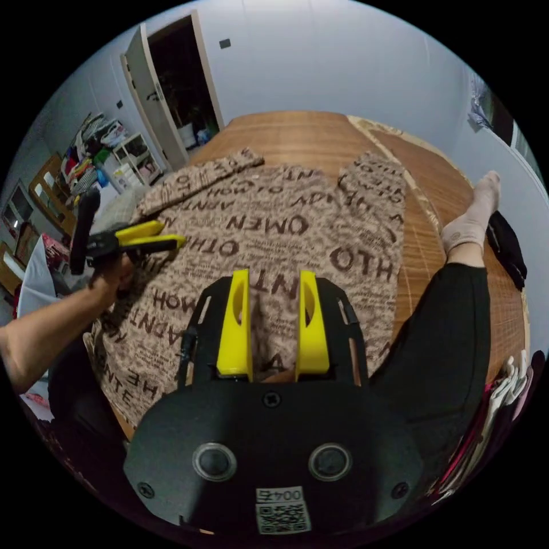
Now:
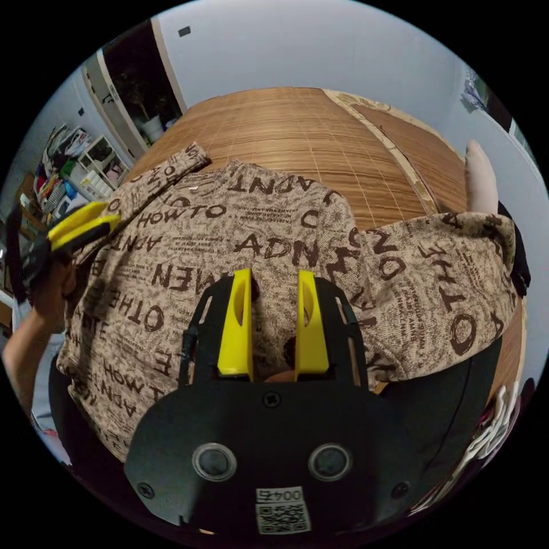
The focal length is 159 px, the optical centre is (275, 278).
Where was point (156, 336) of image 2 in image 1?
[229, 258]
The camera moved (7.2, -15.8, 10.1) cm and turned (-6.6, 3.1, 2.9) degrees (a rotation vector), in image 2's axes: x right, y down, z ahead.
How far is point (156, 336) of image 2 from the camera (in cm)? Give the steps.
In image 1: (229, 258)
Lens distortion: too large to triangulate
Estimated depth ≈ 19.6 cm
